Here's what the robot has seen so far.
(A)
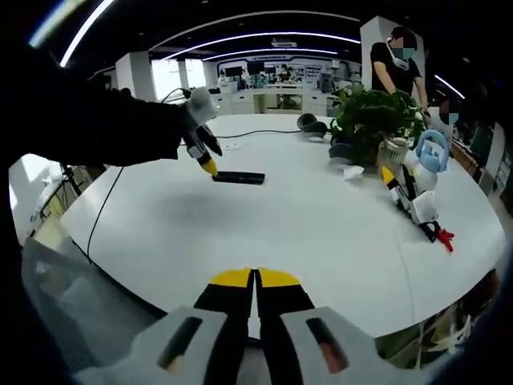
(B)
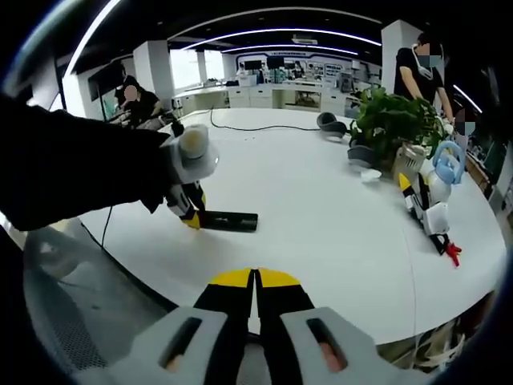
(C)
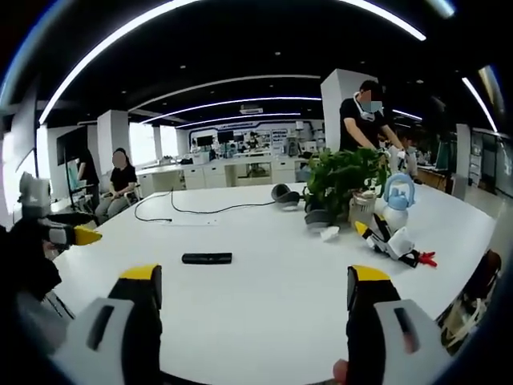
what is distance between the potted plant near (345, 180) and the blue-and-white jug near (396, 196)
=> 0.200 m
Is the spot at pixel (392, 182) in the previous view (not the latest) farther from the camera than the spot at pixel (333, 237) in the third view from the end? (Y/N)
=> Y
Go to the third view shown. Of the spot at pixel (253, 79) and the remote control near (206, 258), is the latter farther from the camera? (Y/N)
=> N
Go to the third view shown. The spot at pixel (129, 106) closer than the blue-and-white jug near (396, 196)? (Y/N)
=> N
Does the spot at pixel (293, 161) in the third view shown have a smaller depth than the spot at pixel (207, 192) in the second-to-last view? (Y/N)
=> N
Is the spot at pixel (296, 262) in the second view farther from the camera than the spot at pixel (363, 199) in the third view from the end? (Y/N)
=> N
